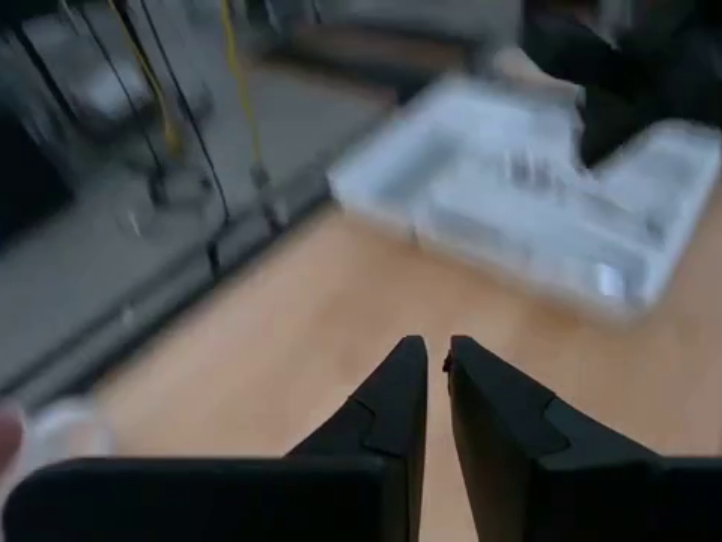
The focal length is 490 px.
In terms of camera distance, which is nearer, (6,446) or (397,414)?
(397,414)

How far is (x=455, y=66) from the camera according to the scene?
287.4 centimetres

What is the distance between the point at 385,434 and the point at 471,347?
0.04m

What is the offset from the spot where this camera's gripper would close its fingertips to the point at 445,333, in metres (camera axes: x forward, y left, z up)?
(0.375, -0.070, -0.042)

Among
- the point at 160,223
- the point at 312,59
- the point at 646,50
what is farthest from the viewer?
the point at 312,59

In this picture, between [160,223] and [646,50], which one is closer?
[646,50]

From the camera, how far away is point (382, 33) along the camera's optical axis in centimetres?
336.5

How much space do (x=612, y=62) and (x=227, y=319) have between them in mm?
428

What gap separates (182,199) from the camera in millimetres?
2254

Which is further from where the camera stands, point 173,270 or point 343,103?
point 343,103

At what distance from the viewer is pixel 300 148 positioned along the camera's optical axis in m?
2.44

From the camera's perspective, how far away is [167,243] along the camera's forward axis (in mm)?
2049

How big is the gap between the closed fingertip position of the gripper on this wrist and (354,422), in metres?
0.04

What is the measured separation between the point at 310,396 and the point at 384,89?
8.554 ft

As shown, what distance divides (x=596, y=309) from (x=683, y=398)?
0.345 ft

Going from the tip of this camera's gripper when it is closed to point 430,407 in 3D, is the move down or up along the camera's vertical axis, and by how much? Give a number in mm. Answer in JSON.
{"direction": "down", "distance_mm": 101}

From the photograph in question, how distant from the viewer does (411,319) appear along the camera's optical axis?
502 millimetres

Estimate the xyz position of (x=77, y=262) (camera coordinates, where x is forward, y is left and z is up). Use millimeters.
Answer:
(2040, 1154, 33)

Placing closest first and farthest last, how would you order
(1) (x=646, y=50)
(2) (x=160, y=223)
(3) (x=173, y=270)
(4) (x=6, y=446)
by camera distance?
(1) (x=646, y=50)
(4) (x=6, y=446)
(3) (x=173, y=270)
(2) (x=160, y=223)

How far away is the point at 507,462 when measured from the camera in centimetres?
6.6

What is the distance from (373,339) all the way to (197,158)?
7.409 feet

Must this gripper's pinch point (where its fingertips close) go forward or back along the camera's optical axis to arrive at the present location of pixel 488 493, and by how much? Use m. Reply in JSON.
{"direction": "back", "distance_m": 0.033}

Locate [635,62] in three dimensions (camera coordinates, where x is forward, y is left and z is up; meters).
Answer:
(0.325, -0.189, 0.144)

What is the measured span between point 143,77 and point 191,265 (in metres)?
1.52

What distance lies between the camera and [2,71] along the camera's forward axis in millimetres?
2264

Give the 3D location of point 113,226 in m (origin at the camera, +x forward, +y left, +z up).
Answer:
(2.182, 1.078, 0.193)

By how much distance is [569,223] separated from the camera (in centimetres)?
54.7
